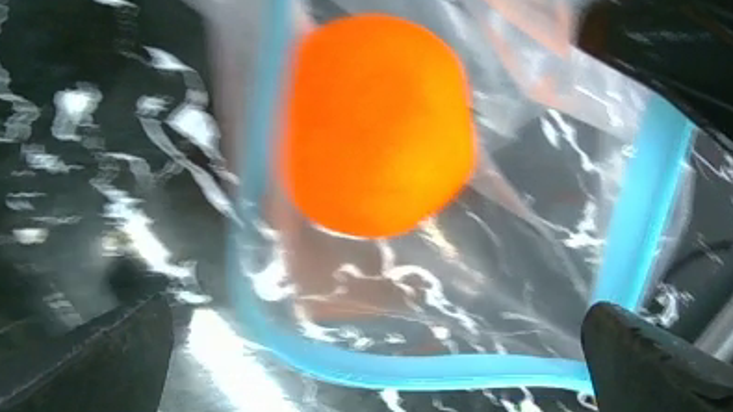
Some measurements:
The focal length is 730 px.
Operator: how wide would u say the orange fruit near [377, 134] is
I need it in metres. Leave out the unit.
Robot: 0.063
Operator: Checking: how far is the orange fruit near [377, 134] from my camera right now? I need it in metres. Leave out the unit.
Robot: 0.229
